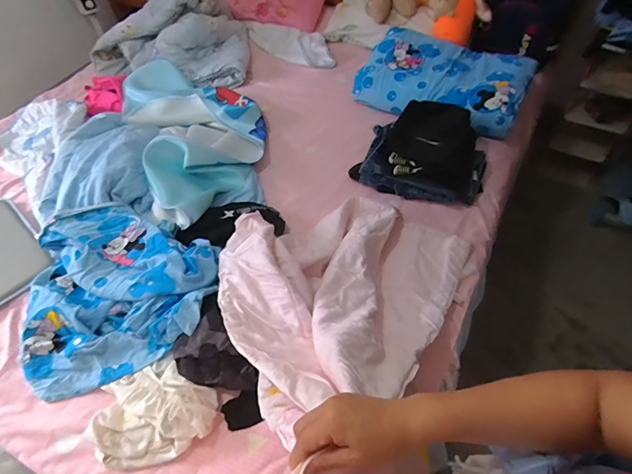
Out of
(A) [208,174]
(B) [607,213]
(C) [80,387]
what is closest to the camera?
(C) [80,387]

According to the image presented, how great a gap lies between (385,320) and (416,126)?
0.600m

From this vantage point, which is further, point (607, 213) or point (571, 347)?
point (607, 213)

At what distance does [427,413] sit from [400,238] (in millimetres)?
742

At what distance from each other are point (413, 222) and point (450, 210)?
124 mm

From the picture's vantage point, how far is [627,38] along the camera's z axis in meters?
1.535

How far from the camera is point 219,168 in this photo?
3.871 feet

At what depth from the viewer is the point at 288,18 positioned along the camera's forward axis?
1.812 metres

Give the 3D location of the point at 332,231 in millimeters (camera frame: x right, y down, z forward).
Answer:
(44, -16, 1010)

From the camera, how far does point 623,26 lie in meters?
1.527

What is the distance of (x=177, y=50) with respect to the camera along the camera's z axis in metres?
1.639

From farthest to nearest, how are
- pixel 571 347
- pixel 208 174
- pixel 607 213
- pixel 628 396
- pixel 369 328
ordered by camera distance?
pixel 607 213 > pixel 571 347 > pixel 208 174 > pixel 369 328 > pixel 628 396

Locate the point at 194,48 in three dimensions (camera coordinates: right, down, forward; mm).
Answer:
(-506, -792, 1652)

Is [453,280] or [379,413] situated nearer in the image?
[379,413]

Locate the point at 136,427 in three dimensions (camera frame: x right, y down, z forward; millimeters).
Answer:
(-353, 378, 789)

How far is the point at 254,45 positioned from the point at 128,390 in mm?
1548

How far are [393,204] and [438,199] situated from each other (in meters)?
0.135

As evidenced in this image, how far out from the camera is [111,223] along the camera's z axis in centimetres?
103.0

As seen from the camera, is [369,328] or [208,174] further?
[208,174]

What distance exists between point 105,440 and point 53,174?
0.792 meters

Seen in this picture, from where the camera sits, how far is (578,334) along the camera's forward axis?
1.448m

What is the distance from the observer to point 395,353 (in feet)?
2.449

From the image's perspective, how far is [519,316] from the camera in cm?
145.7
